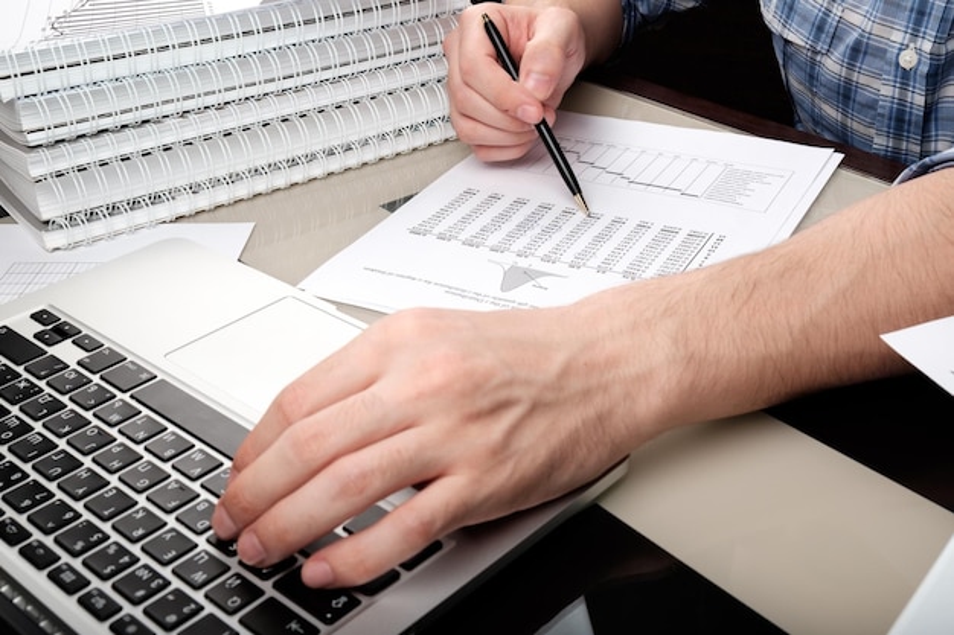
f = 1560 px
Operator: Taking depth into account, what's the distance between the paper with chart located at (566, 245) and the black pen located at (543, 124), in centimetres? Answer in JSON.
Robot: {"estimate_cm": 10.3}
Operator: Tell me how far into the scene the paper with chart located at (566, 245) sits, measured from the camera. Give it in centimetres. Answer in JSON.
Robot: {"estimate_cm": 85.4}
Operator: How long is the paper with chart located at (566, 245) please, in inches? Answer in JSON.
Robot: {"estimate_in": 12.0}
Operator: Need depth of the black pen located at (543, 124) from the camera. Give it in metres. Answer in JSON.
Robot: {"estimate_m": 0.924}
